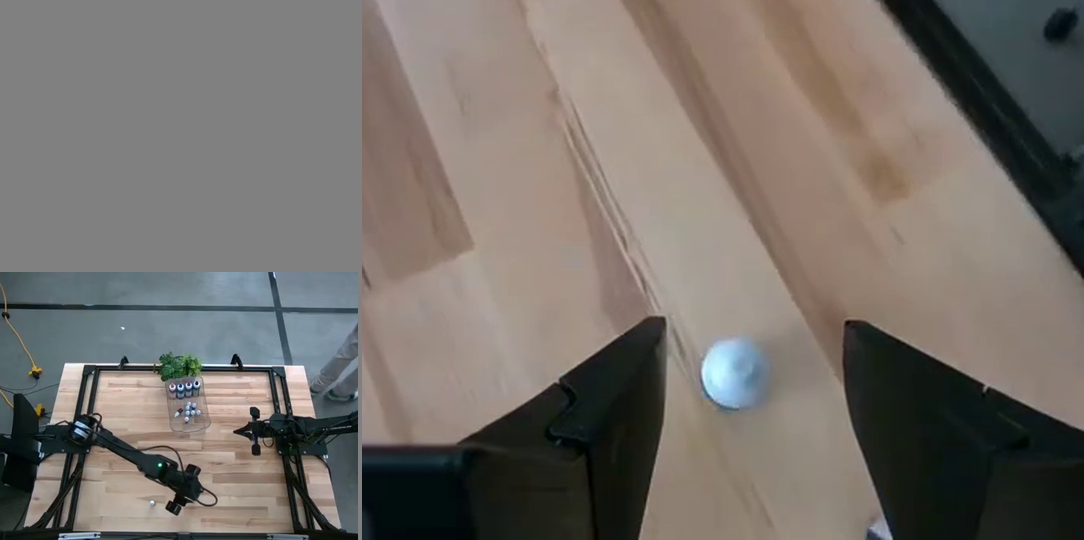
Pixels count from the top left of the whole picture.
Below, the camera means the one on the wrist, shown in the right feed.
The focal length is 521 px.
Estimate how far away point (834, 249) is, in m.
0.180
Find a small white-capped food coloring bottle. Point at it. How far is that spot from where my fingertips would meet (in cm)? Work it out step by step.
Where the fingertips would meet: pixel (765, 346), depth ≈ 11.0 cm
Small white-capped food coloring bottle: pixel (733, 370), depth ≈ 12.4 cm
Ahead = object depth - fingertip depth = 12.4 - 11.0 = 1.4 cm
Right of the fingertips ≈ -0.6 cm
Down from the fingertips ≈ 0.8 cm
Total distance = √(ahead² + right² + down²) = √(1.4² + (-0.6)² + 0.8²) = 1.7 cm
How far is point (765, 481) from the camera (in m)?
0.157
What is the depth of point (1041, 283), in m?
0.178
